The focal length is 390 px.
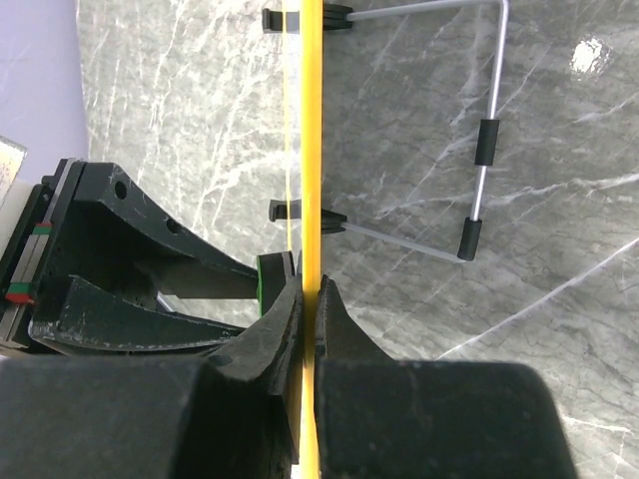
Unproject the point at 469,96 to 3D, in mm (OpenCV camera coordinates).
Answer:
(85, -84, 233)

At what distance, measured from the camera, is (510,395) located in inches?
1.26

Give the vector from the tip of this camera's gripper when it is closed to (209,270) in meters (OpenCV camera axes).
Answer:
(-0.056, -0.001, 0.054)

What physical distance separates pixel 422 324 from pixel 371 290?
4.9cm

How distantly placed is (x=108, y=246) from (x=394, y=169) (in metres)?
0.19

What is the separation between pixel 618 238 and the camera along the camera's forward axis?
0.20m

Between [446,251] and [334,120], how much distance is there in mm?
131

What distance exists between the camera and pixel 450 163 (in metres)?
0.25

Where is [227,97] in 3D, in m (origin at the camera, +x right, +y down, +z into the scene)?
(-0.098, -0.137, 0.381)

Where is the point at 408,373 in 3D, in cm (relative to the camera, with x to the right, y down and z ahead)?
(0.7, 1.2, 3.4)

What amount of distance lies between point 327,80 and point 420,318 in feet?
0.64

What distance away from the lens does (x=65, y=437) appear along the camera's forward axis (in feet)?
0.10

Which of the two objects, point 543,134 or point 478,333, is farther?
point 478,333

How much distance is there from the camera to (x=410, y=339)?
0.31 metres

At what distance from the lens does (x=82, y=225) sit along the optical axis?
156mm

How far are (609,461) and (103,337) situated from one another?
285 millimetres

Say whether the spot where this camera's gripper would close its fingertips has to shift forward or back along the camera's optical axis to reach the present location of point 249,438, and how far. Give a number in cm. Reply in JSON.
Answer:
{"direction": "back", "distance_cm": 9.4}

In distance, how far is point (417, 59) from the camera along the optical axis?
0.25m

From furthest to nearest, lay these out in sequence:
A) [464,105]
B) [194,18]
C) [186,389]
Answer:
[194,18]
[464,105]
[186,389]

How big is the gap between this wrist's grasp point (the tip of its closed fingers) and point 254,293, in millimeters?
86

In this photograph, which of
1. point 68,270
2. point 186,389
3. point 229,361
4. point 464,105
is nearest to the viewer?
point 186,389

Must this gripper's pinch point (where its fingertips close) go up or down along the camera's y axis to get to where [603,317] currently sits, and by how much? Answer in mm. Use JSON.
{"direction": "down", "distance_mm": 26}

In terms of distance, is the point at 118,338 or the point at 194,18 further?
the point at 194,18

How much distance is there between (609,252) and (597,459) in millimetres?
133

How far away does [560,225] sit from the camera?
8.60 inches

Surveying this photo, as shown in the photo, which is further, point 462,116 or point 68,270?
point 462,116

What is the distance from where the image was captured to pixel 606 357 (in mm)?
220
